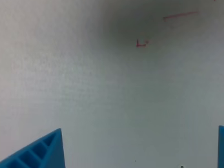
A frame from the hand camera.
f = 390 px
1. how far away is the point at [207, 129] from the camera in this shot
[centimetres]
41.8
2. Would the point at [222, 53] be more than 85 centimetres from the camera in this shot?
No.
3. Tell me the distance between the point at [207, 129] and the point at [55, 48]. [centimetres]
18.1
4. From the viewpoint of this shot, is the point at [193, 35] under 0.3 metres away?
No.
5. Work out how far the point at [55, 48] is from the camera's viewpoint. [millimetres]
391
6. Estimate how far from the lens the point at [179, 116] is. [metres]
0.414
